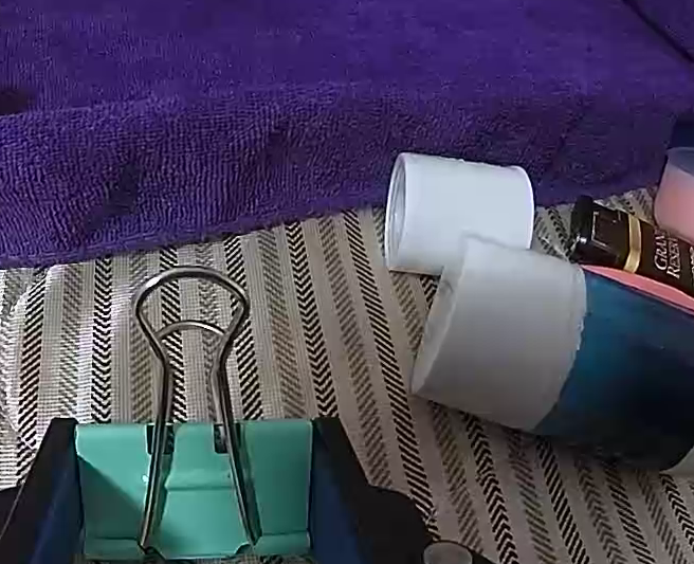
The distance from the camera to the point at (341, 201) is 16 centimetres.
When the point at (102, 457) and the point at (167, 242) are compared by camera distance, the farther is the point at (167, 242).
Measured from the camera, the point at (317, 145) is 15 centimetres away.
